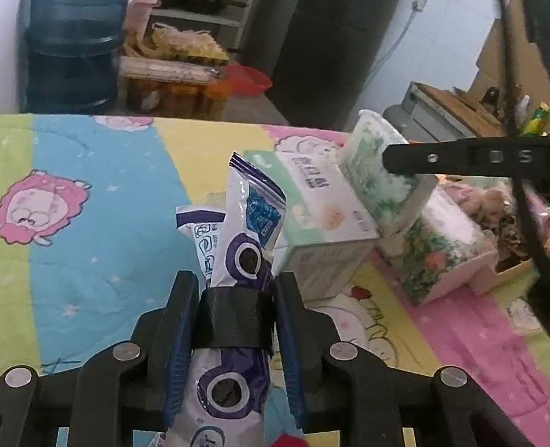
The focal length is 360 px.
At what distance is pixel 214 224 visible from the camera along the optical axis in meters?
0.126

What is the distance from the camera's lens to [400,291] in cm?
29.3

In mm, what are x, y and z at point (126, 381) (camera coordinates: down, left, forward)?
(36, 32, 71)

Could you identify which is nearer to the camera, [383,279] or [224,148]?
[383,279]

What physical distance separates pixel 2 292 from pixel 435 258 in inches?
11.89

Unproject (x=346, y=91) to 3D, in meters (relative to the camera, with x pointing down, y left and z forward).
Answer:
(-0.867, -0.494, 2.276)

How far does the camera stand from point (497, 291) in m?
0.339

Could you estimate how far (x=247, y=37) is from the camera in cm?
215.3

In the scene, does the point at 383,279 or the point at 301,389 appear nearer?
the point at 301,389

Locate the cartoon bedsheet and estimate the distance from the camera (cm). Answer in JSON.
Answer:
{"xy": [23, 256], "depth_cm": 19.6}

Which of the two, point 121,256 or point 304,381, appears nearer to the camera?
point 304,381

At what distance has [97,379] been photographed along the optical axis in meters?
0.067

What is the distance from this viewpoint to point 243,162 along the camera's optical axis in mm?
131

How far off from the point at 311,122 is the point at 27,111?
1854mm

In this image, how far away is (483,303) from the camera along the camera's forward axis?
31.7 centimetres

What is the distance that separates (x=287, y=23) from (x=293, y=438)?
199.0 centimetres

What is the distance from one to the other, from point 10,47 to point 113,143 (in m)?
0.508

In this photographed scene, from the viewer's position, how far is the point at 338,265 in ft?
0.739
